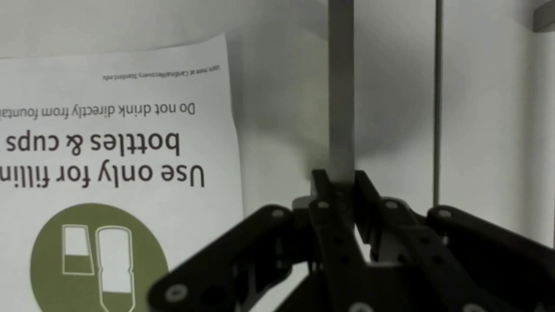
camera distance: pixel (439, 94) less than the silver bar handle located at (341, 95)? Answer yes or no.
No.
How far are the silver bar handle located at (341, 95) and pixel (168, 230) from each other? Measure in inches.
5.3 in.
please estimate depth for pixel (400, 232)
Measure in inches.
4.0 in.
Can you measure pixel (199, 121) to pixel (409, 196)? Measure in inches.
5.2 in.
I'm wondering how far pixel (89, 78) is from pixel (439, 94). Measure in inches.
8.3 in.
Where along the depth axis is pixel (199, 121), counting from the camera? Measure in inches.
7.7 in.
